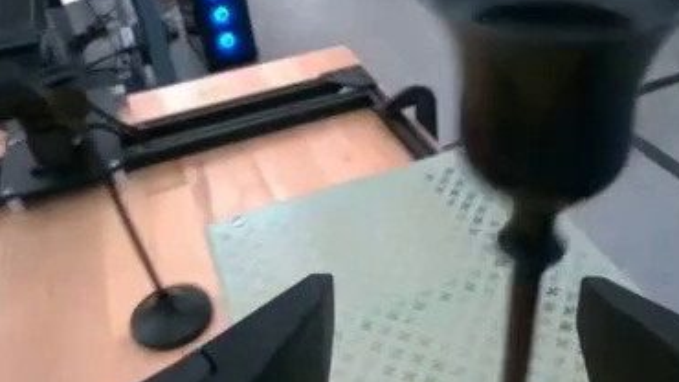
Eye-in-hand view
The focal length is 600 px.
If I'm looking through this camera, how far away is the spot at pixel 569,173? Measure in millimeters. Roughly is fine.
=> 83 mm
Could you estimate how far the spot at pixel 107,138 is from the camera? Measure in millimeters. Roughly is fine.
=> 723 mm
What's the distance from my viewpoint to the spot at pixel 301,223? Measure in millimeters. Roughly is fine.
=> 398 mm
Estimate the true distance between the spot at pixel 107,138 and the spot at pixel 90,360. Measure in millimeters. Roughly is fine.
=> 303 mm
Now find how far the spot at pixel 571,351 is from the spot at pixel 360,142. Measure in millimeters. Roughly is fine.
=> 451 mm
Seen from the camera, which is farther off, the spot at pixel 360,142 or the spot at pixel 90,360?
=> the spot at pixel 360,142
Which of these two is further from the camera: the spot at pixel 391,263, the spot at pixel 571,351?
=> the spot at pixel 391,263
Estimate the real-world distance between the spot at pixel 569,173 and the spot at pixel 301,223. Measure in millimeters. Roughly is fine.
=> 321 mm
